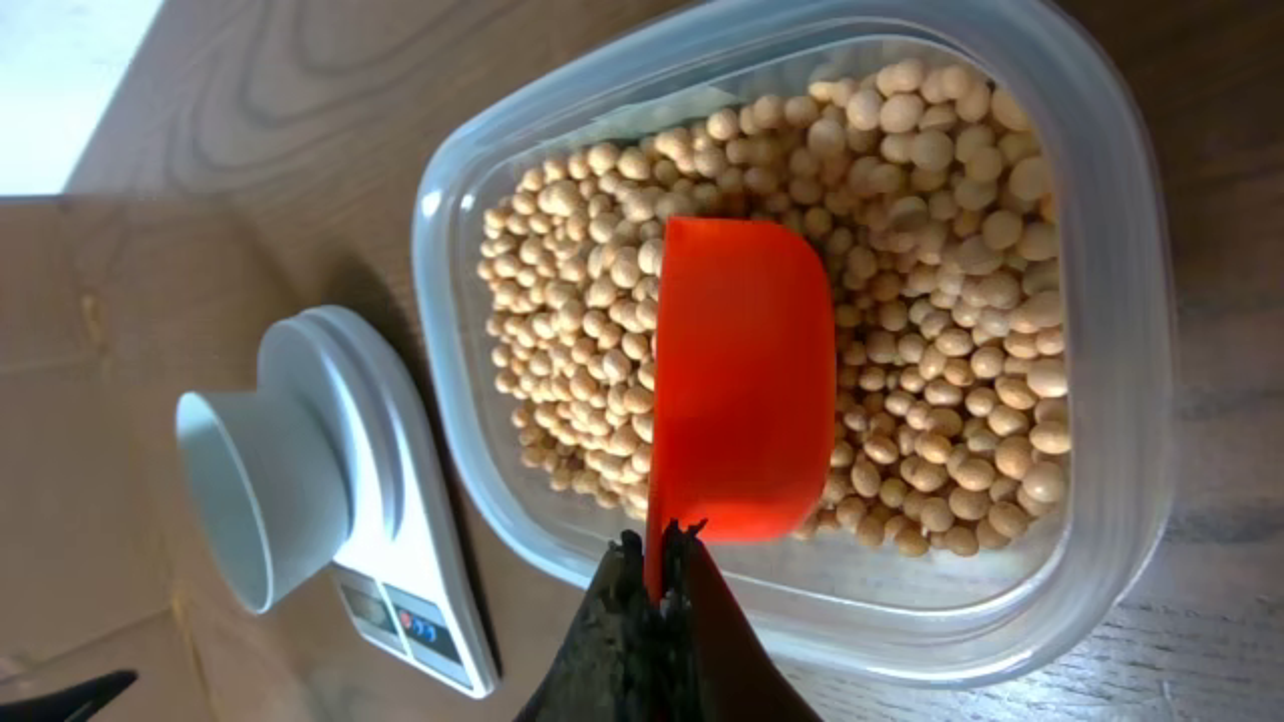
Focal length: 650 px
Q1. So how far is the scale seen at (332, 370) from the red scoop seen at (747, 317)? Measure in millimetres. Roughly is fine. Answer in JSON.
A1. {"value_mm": 266}

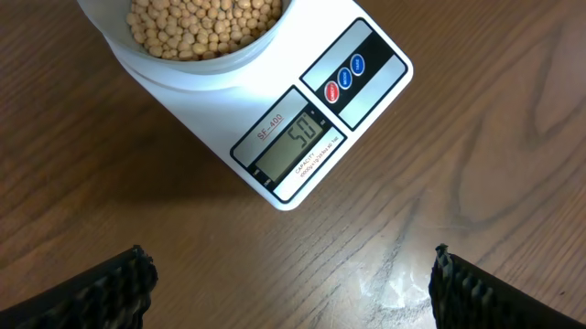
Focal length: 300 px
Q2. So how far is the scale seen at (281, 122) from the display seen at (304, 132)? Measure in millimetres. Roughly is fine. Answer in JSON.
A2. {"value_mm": 18}

